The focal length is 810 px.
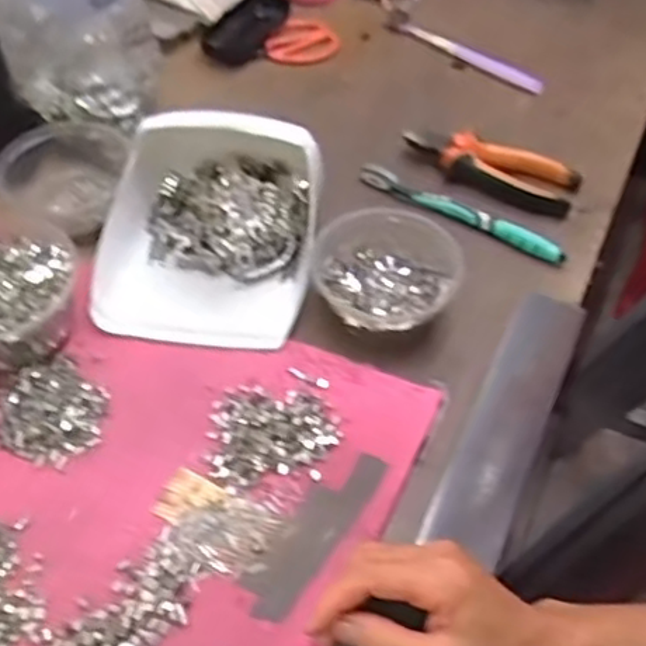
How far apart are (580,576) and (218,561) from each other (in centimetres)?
45.8

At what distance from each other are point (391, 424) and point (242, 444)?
9.9 cm

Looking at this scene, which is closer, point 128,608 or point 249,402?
point 128,608

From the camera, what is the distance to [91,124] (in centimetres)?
67.3

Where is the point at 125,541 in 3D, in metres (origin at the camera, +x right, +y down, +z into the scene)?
(-0.118, 0.130, 0.482)

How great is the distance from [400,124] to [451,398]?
334 mm

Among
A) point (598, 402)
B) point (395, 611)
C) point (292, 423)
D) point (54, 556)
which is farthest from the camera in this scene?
point (598, 402)

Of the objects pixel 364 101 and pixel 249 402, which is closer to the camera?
pixel 249 402

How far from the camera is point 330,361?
56.5 centimetres

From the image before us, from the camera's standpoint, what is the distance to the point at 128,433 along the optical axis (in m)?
0.53

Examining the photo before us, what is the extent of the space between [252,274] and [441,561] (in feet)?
0.93

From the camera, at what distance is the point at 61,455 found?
1.689 feet

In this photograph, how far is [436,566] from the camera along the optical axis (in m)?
0.41

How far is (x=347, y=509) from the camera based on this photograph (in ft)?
1.64

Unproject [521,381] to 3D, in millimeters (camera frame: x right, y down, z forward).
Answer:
(138, 41, 562)

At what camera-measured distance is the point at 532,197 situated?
26.73 inches

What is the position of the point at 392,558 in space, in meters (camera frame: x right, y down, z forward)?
(0.036, 0.123, 0.420)

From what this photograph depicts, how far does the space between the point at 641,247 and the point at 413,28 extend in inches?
32.87

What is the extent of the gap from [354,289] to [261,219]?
0.09 metres

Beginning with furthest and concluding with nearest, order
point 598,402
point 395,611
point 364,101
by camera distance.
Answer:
point 598,402
point 364,101
point 395,611

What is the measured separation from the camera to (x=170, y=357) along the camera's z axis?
0.57 meters

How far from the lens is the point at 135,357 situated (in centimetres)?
56.8
